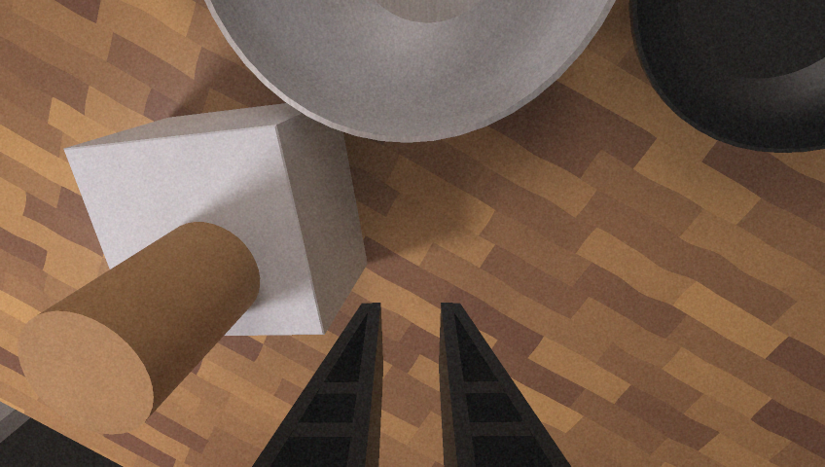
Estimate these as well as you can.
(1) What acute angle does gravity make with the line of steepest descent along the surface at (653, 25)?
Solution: 50 degrees
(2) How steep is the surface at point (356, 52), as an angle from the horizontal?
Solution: 46 degrees
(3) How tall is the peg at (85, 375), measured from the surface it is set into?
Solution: 6 centimetres
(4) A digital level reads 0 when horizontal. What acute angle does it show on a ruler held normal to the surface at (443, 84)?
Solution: 37 degrees
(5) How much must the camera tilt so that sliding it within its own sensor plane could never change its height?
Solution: 25 degrees
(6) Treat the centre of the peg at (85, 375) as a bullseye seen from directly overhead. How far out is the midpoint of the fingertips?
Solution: 9 centimetres
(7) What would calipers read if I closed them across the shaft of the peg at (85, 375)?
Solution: 4 centimetres
